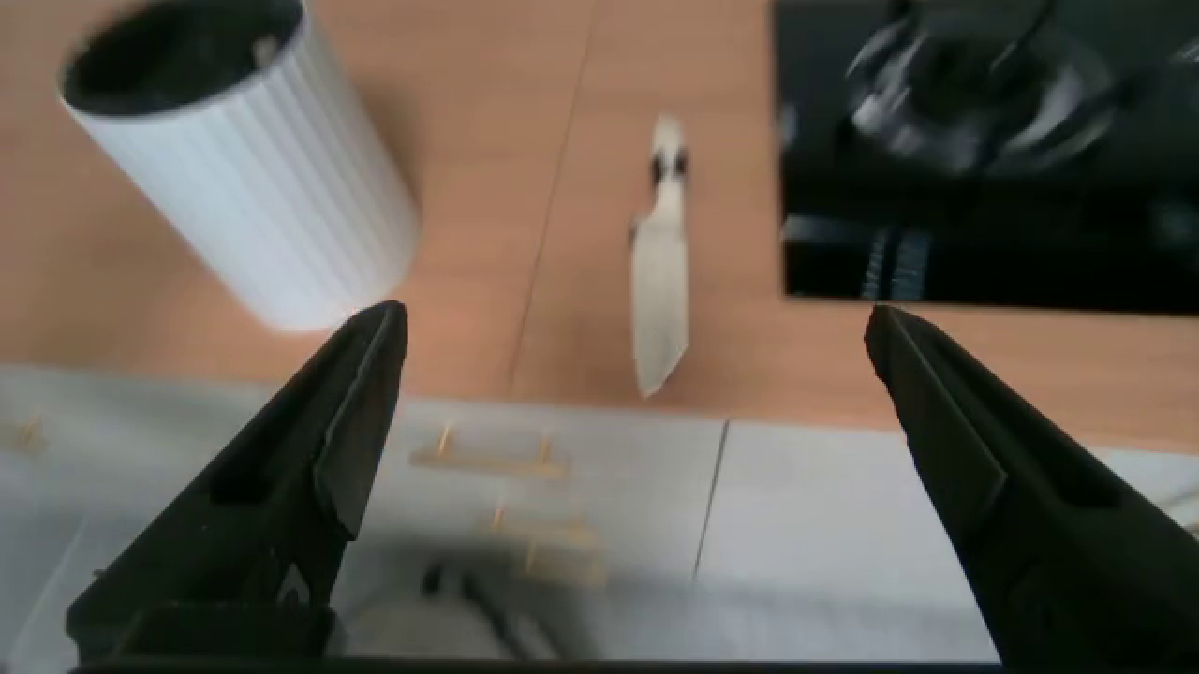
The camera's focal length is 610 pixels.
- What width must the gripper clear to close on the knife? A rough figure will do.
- approximately 44 millimeters
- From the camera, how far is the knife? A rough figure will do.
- approximately 458 millimeters
